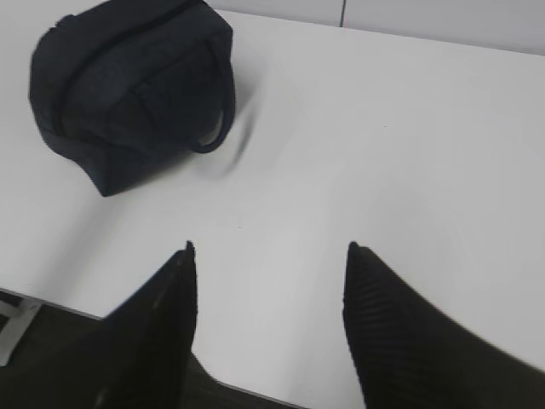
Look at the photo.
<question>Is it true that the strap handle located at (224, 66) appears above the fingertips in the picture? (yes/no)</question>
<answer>yes</answer>
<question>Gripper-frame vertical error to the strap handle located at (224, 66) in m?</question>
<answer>up: 0.005 metres</answer>
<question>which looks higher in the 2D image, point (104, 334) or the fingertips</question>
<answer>the fingertips</answer>
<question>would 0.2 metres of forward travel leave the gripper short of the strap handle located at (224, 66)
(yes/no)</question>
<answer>yes</answer>
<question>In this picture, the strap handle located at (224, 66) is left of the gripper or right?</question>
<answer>left</answer>
